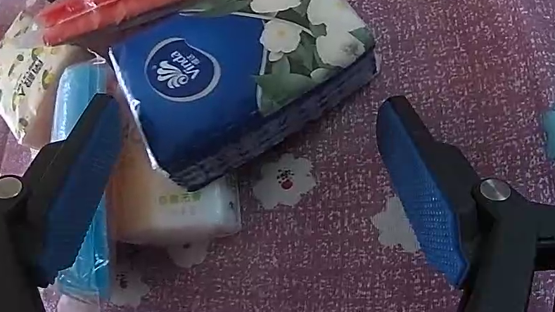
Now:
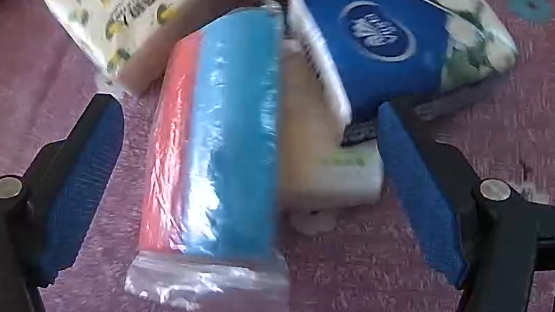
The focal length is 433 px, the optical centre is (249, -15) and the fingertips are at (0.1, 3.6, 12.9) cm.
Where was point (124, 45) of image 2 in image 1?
[23, 114]
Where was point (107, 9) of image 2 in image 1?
[13, 84]
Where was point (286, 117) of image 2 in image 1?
[124, 164]
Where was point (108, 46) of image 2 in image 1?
[14, 116]
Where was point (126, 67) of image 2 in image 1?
[28, 132]
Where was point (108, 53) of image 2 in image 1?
[15, 123]
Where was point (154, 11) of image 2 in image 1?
[40, 78]
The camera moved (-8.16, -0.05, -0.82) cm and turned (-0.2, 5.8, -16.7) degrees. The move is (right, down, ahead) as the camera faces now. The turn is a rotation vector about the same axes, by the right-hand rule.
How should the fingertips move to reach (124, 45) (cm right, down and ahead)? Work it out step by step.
In image 1: (23, 114)
Lens distortion: too large to triangulate
Depth: about 16.8 cm
Right of the camera: about -5.0 cm
Down from the camera: about 2.4 cm
Offset = (right, down, depth) - fingertips = (-5.0, 2.4, 16.8) - (0.1, 3.6, 12.9) = (-5.1, -1.2, 3.9) cm
Is that point where the fingertips would close? no
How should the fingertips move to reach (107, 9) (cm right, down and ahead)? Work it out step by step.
In image 1: (13, 84)
Lens distortion: too large to triangulate
Depth: about 18.1 cm
Right of the camera: about -6.2 cm
Down from the camera: about 1.0 cm
Offset = (right, down, depth) - fingertips = (-6.2, 1.0, 18.1) - (0.1, 3.6, 12.9) = (-6.3, -2.6, 5.2) cm
Is that point where the fingertips would close? no
